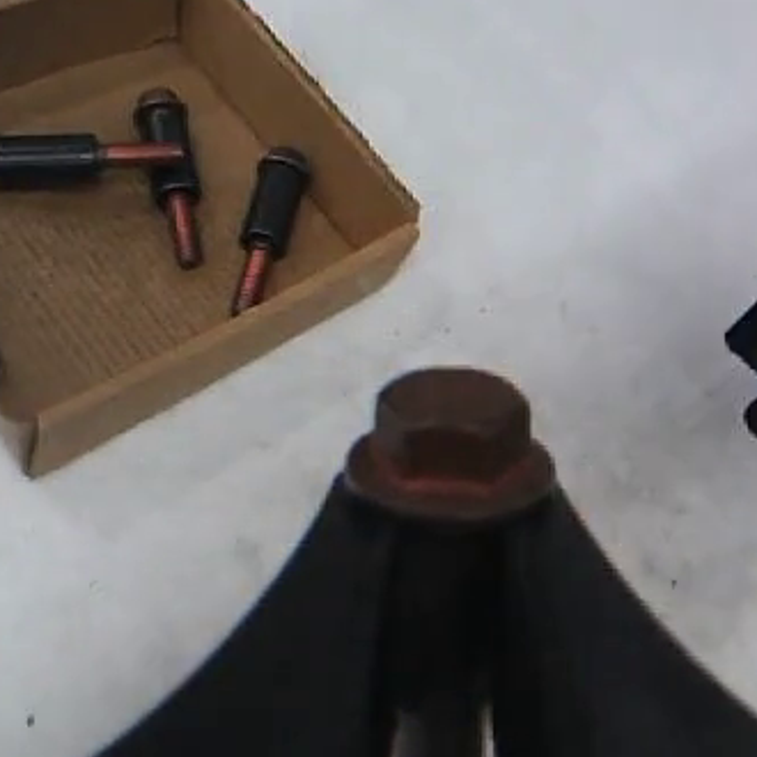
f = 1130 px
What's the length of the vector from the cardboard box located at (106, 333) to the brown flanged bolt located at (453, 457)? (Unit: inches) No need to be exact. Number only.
12
